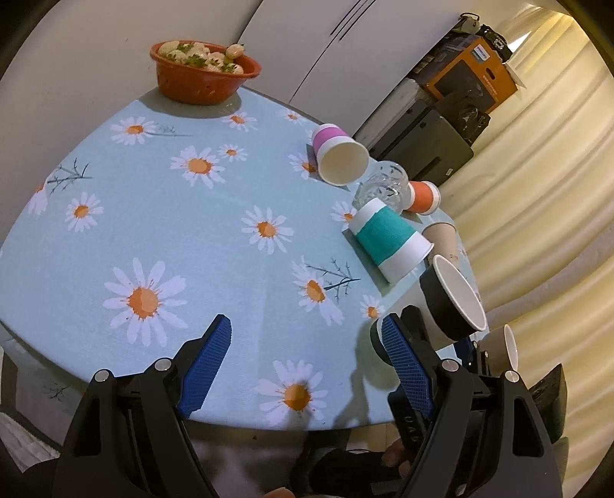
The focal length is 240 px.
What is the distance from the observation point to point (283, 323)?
7.51 inches

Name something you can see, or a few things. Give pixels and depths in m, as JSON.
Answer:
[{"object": "cup", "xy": [451, 303], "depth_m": 0.142}]

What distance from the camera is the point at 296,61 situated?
3.583ft

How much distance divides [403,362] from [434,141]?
1.27 metres

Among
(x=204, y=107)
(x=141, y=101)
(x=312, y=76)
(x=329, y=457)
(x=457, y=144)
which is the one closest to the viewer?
(x=141, y=101)

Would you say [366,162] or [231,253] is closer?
[231,253]

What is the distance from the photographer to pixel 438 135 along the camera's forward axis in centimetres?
96.3

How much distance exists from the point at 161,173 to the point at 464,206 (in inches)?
52.94

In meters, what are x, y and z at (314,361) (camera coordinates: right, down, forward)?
(0.006, 0.089, 0.186)

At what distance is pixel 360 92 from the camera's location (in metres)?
1.25

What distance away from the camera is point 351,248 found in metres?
0.29

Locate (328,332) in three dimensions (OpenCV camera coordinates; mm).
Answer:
(18, 70, 209)

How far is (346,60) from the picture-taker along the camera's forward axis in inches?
42.17

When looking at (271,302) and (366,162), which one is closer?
(271,302)

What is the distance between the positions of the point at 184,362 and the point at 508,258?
119.9 centimetres

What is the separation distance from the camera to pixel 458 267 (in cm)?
34.0

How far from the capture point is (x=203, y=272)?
0.574 feet

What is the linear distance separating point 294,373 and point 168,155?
25.1 centimetres
